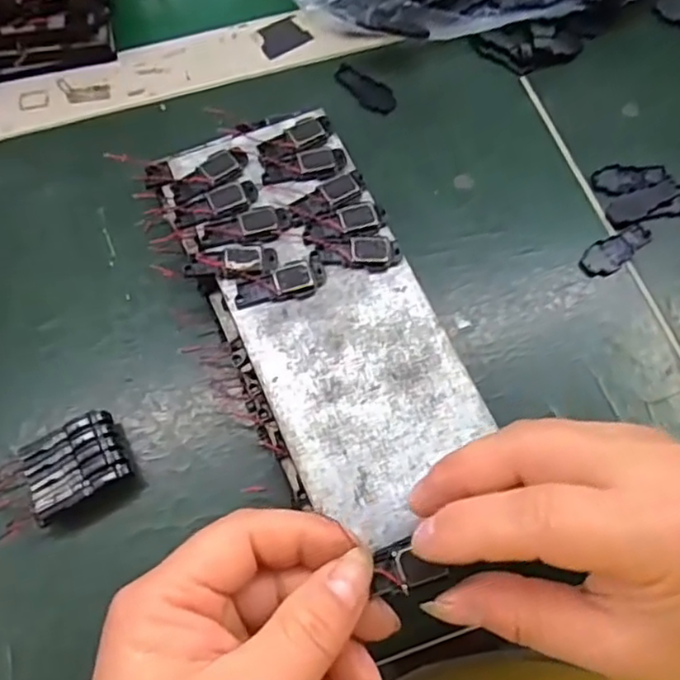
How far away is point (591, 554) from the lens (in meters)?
0.173

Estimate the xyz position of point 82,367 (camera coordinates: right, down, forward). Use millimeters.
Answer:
(-116, 12, 295)

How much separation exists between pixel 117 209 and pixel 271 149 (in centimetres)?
8.5

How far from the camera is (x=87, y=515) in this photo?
10.44 inches

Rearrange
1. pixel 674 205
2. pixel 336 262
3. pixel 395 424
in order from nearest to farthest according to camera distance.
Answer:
pixel 395 424 → pixel 336 262 → pixel 674 205

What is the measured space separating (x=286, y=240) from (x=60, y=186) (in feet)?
0.433

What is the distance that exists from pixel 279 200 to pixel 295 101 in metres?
0.089

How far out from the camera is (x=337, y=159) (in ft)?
0.997

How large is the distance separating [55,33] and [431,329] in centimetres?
25.4

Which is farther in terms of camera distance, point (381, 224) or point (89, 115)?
point (89, 115)

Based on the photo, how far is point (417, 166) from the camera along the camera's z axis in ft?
1.115

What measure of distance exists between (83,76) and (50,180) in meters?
0.067

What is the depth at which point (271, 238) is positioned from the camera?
287 mm

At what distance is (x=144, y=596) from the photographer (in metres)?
0.187

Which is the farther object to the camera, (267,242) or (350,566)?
(267,242)

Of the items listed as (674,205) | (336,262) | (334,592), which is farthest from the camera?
(674,205)

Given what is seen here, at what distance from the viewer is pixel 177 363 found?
0.294 metres

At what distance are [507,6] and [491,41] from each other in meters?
0.026

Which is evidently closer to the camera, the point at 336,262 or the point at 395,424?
the point at 395,424

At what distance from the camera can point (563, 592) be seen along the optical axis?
19.6 cm

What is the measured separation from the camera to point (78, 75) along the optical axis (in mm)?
357

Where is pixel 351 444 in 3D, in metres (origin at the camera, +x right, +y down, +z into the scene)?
(0.004, 0.041, 0.254)

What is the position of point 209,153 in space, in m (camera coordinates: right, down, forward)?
(-0.061, -0.087, 0.305)
